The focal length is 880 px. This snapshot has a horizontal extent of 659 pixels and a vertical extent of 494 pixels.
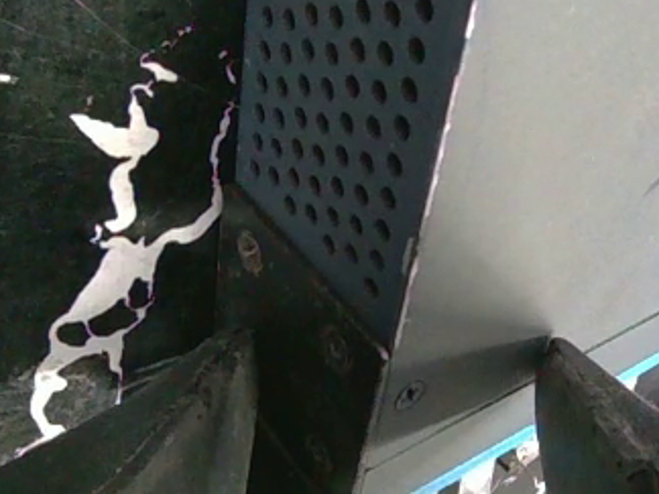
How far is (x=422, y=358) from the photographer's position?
0.124 metres

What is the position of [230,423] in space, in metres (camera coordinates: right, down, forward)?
(-0.013, 0.025, 0.124)

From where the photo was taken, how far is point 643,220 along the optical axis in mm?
140

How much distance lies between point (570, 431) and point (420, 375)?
2.4 cm

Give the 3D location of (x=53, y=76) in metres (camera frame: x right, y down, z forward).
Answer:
(-0.035, -0.022, 0.115)

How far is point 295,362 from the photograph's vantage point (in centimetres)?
14.0

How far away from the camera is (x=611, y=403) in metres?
0.104

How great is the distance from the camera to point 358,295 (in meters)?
0.121

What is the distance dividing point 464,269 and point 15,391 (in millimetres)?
76

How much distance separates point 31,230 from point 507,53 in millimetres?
72

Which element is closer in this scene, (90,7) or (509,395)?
(90,7)

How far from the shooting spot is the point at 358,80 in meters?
0.106

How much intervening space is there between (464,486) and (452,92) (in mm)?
177

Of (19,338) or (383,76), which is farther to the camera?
(19,338)

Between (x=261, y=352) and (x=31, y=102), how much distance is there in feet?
0.181

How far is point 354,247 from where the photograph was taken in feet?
0.385

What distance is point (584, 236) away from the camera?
13.1 cm

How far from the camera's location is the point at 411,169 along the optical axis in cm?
10.3

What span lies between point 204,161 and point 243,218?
0.42 inches

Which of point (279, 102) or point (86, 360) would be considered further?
point (86, 360)

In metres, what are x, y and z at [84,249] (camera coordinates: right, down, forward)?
(-0.036, 0.000, 0.135)

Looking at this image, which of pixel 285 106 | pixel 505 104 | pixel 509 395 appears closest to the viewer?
pixel 505 104

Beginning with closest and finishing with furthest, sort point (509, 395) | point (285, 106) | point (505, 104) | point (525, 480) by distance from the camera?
point (505, 104) → point (285, 106) → point (509, 395) → point (525, 480)
